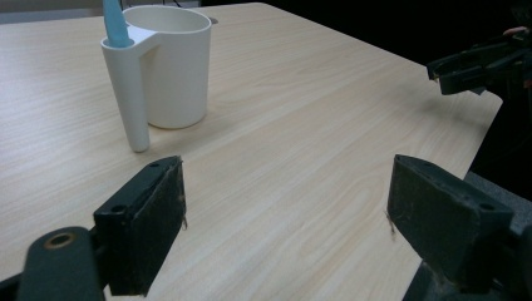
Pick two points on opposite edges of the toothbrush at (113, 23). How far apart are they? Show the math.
Physical size ≈ 1.2 cm
Opposite edges: (106, 25), (126, 21)
Size in the image = √((126 - 106)² + (25 - 21)²) = 20 px
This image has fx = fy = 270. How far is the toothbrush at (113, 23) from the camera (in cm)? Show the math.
Depth = focal length · physical size / size in the image = 270 · 1.2 / 20 = 16.2 cm
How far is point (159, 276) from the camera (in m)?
0.17
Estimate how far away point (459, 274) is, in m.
0.07
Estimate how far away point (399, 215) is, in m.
0.09
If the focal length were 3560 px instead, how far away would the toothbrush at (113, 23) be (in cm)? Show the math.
Depth = focal length · physical size / size in the image = 3560 · 1.2 / 20 = 213.6 cm
